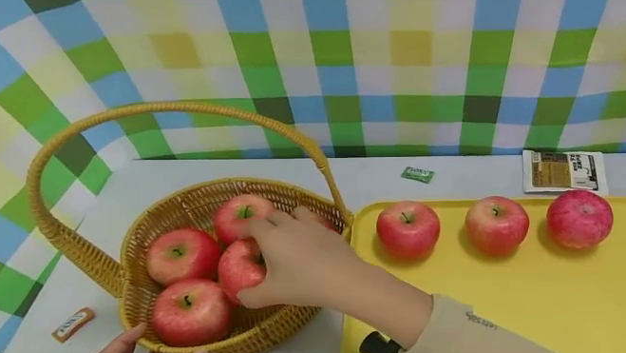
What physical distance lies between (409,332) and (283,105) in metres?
0.46

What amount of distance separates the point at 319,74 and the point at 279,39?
0.07 metres

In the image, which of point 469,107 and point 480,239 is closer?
point 480,239

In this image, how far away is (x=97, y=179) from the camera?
75.6 cm

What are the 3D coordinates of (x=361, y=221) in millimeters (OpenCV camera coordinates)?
(65, 67, 601)

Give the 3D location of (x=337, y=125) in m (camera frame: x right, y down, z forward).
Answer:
(0.039, -0.088, 0.718)

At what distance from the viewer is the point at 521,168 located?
0.66m

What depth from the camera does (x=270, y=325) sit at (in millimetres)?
455

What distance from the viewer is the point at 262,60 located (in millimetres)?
651

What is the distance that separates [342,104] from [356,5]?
16.2cm

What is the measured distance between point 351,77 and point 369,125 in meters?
0.10

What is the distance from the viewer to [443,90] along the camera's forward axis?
2.044 ft

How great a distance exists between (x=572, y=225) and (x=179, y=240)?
46.8 centimetres

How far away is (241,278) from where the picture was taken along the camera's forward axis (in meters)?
0.43

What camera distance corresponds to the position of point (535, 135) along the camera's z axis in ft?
2.14

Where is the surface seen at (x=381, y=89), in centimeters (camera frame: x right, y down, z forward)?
(9.8, -13.8, 64.7)

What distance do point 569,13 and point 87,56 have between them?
61.2cm

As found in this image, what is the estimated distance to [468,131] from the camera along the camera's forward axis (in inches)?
26.70

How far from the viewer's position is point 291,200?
606 mm

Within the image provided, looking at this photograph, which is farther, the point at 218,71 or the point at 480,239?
the point at 218,71
